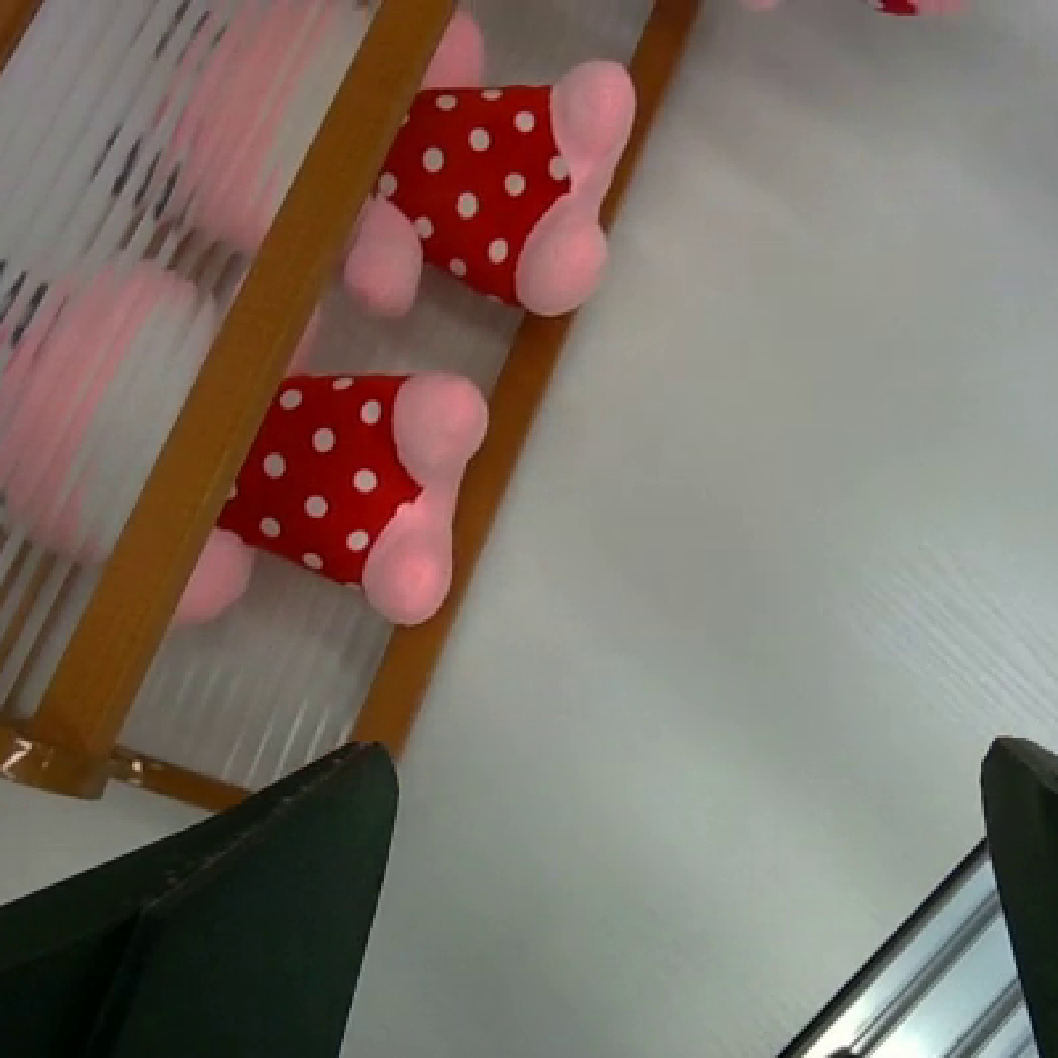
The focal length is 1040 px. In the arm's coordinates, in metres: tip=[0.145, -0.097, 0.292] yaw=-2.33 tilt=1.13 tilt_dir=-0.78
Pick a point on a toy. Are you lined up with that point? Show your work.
Toy: at (495, 173)
Where the gripper would land if lowered vertically: (677, 864)
Error right in the picture ≈ -0.069 m
Error up in the picture ≈ 0.256 m
Picture right, in the arm's axes = (cos(yaw), sin(yaw)) = (cos(-2.33), sin(-2.33)) = (-0.688, -0.725)
Picture up, in the arm's axes = (-sin(yaw), cos(yaw)) = (0.725, -0.688)
Move = error right × picture right + error up × picture up = -0.069 × (-0.688, -0.725) + 0.256 × (0.725, -0.688) = (0.233, -0.126) m
Goal = tip + move = (0.145, -0.097) + (0.233, -0.126) = (0.378, -0.223) m
Length of the move = √(0.233² + (-0.126)²) = 0.265 m
Lined up (within 0.02 m)? 0.265 ≥ 0.02, so no
